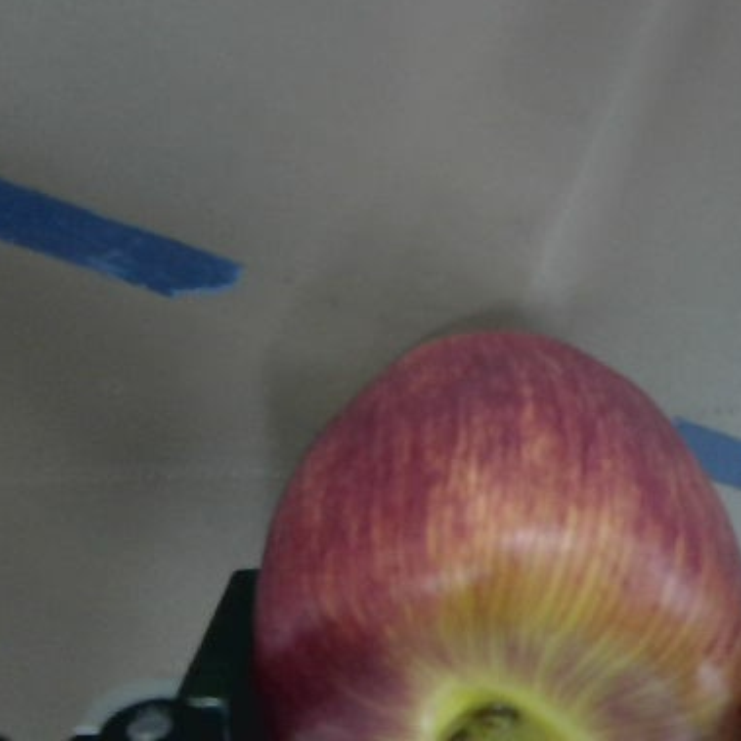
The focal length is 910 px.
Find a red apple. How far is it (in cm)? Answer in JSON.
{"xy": [505, 560], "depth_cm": 10.9}
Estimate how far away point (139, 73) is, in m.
0.151
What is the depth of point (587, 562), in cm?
10.9
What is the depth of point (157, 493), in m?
0.167
